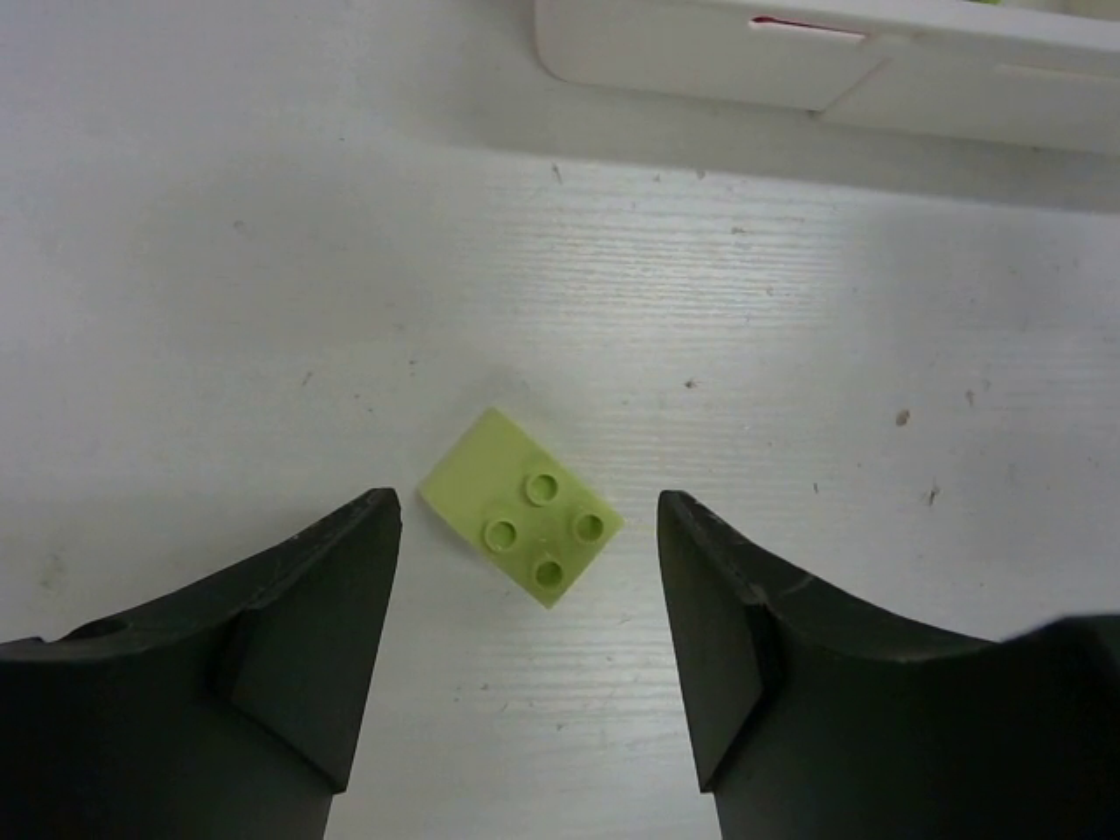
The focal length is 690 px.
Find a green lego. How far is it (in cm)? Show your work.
Position in the image: (496, 489)
Opposite edges: (453, 449), (586, 565)
Apparent size = sqrt((586 - 453)^2 + (565 - 449)^2) = 176 px
True size: about 4.9 cm
Depth = focal length * true size / apparent size = 690 * 4.9 / 176 = 19.2 cm
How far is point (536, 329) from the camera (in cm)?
19.9
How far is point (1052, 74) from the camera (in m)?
0.164
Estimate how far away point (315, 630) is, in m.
0.098
